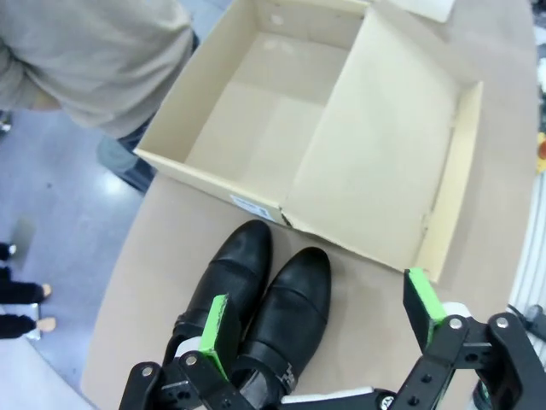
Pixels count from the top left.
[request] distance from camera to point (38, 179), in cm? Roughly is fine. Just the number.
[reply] 180
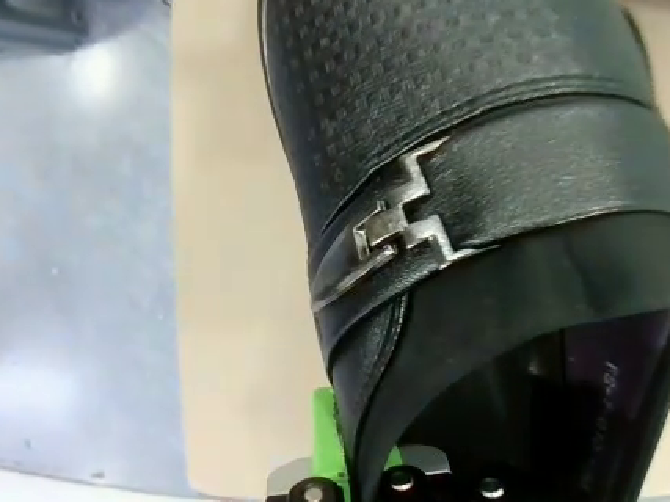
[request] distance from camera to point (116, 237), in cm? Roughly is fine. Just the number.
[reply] 135
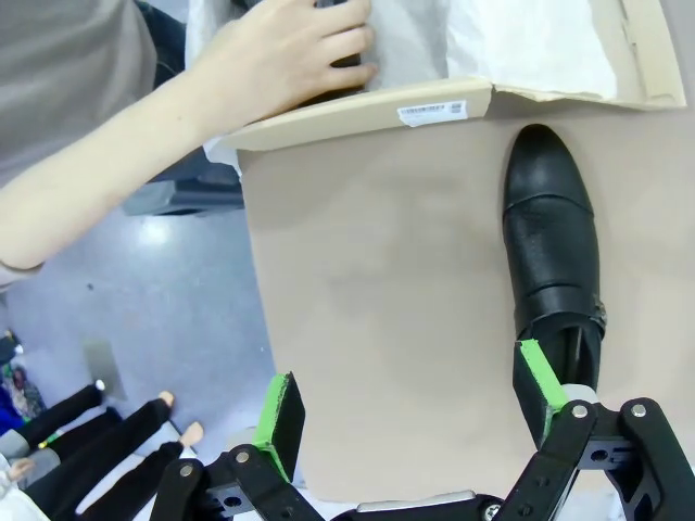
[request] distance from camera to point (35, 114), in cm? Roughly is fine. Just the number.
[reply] 31
